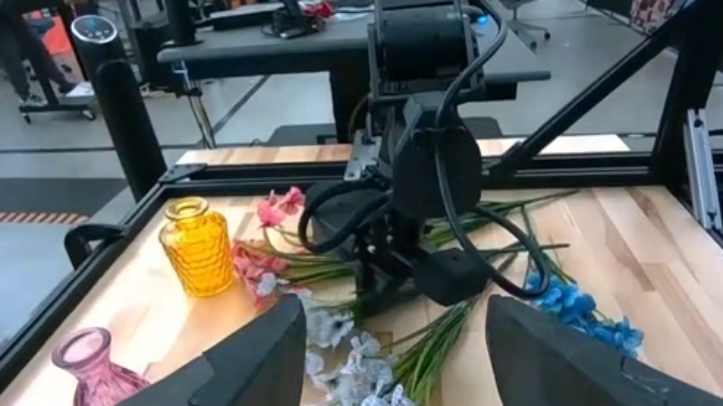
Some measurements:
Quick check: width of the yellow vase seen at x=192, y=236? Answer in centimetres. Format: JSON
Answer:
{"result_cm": 6.5}
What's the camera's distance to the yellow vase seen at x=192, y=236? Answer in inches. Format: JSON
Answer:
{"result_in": 19.6}
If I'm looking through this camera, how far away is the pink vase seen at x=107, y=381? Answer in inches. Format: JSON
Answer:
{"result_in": 13.2}
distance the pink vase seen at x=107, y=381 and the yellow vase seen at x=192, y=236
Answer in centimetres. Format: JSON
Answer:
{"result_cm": 19.2}
